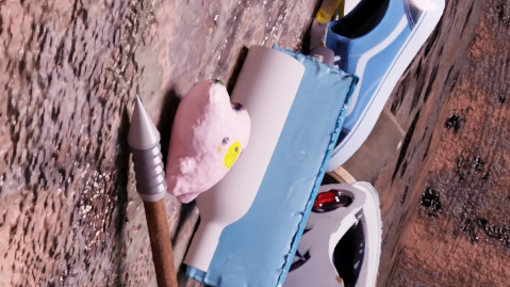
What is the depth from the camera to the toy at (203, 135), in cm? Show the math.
Opposite edges: (197, 83), (197, 197)
True size across the line of sight ≈ 8.7 cm
Size in pixels = 197 − 83 = 114 px
Focal length ≈ 980 px
Distance = focal length × true size ÷ size in pixels = 980 × 8.7 ÷ 114 = 74.8 cm
